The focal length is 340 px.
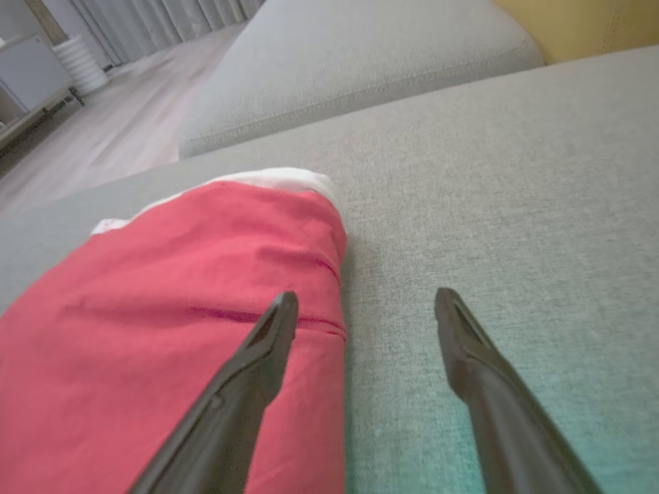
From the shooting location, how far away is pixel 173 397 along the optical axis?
0.115 m

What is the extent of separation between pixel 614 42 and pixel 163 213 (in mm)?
508

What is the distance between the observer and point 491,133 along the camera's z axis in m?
0.218

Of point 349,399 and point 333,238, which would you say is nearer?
point 349,399

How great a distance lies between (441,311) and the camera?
0.095 m

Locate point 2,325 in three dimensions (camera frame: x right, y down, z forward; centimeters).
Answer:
(-14.4, 3.5, 15.4)

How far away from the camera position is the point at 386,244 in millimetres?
173

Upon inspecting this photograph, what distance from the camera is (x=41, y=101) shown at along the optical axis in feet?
7.754

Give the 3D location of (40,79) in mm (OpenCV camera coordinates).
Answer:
(-1879, -1093, 2382)

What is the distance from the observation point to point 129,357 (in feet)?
0.400

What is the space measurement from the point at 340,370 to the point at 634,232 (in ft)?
0.463

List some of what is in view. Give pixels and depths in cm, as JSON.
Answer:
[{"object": "red cloth", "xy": [147, 309], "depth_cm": 13.1}]

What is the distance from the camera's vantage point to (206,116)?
0.532 m

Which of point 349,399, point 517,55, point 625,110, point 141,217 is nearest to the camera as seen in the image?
point 349,399

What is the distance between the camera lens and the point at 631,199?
14.9 cm

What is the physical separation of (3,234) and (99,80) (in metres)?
3.265

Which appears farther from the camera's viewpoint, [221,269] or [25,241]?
[25,241]

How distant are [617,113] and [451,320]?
0.696ft
